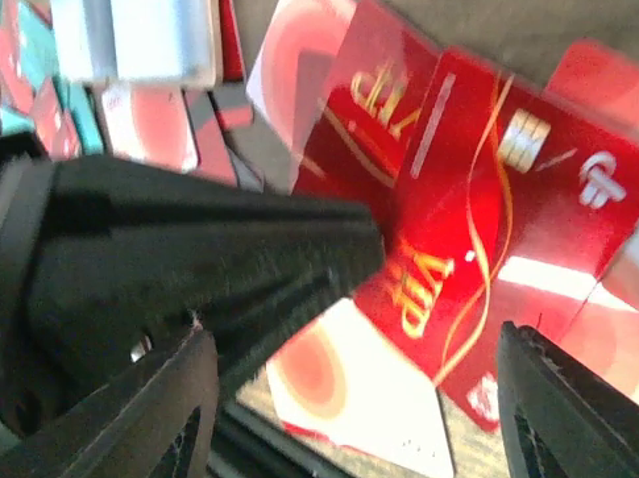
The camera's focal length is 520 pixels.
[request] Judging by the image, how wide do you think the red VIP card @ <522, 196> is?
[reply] 5.2 centimeters
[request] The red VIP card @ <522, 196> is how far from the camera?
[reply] 11.4 centimeters
